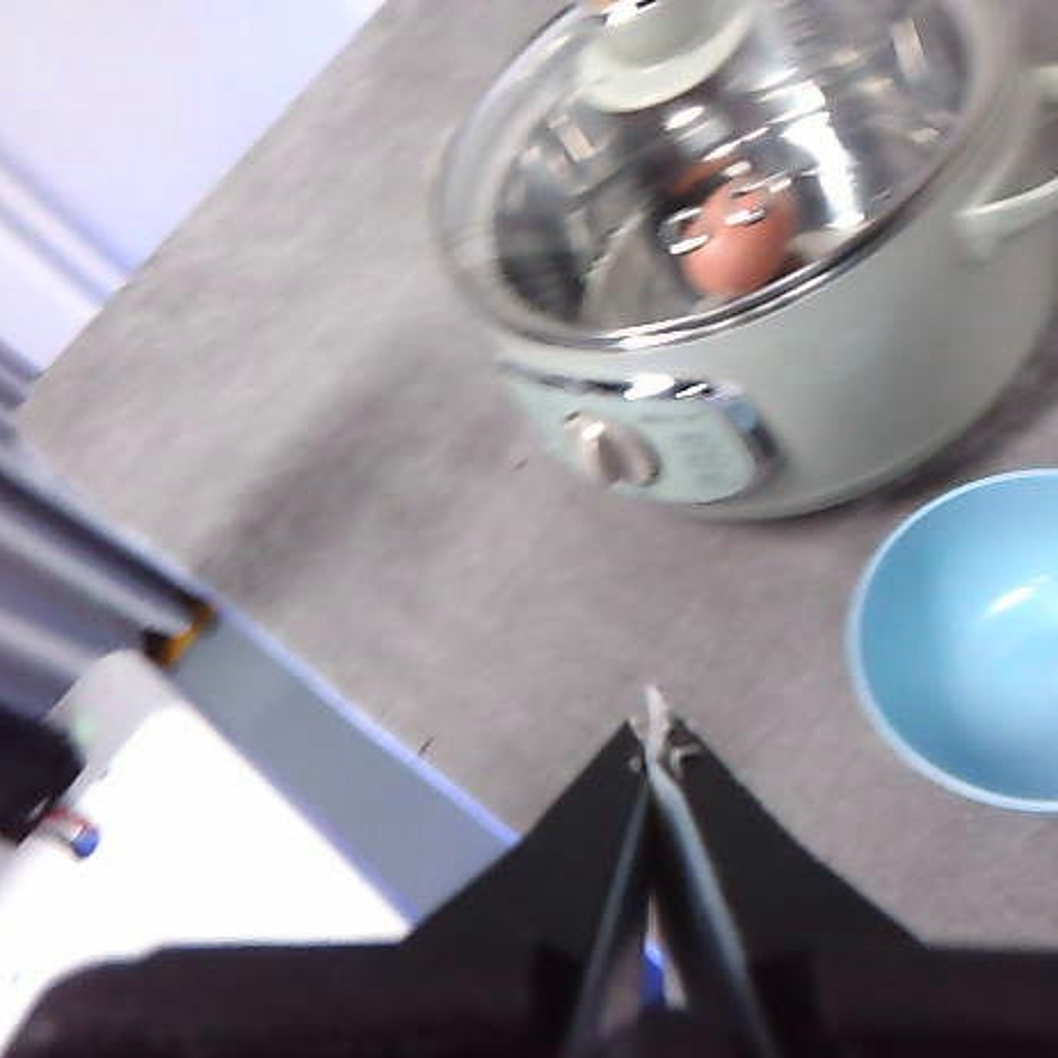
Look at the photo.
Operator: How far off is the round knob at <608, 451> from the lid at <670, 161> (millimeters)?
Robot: 183mm.
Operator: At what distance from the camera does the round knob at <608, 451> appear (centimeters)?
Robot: 39.7cm.
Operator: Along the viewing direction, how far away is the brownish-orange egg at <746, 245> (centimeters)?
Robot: 43.9cm.
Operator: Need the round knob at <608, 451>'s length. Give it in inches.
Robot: 1.5in.
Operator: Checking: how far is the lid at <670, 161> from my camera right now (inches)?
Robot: 19.7in.
